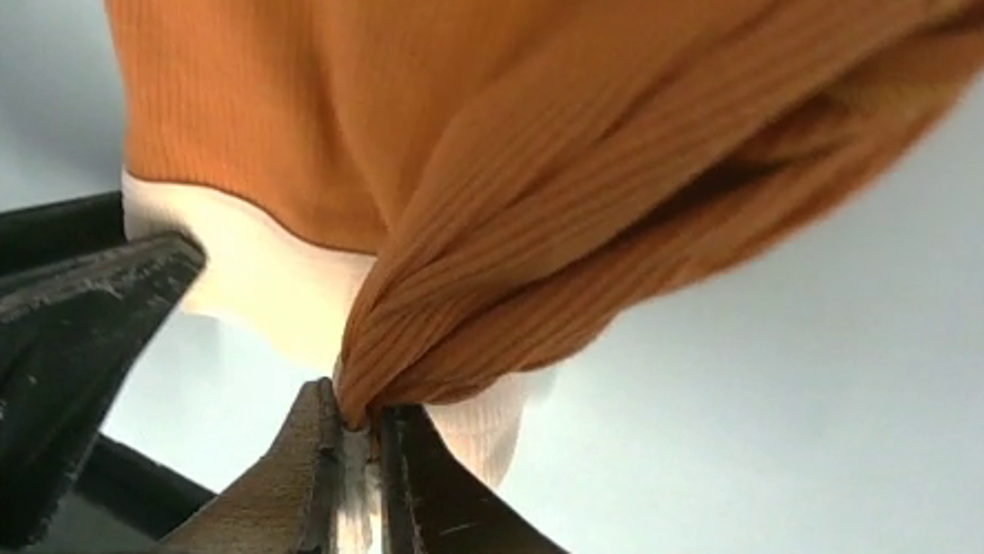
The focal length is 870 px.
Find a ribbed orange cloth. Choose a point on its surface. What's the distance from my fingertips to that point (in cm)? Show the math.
Where the fingertips would meet: at (357, 393), depth ≈ 14.9 cm
Ribbed orange cloth: at (550, 36), depth ≈ 12.9 cm
Ahead = object depth - fingertip depth = 12.9 - 14.9 = -2.0 cm
Right of the fingertips ≈ 2.9 cm
Down from the fingertips ≈ -5.6 cm
Distance = √(ahead² + right² + down²) = √((-2.0)² + 2.9² + (-5.6)²) = 6.6 cm
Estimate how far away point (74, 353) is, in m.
0.181
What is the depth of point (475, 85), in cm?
14.2
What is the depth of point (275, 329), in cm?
20.7
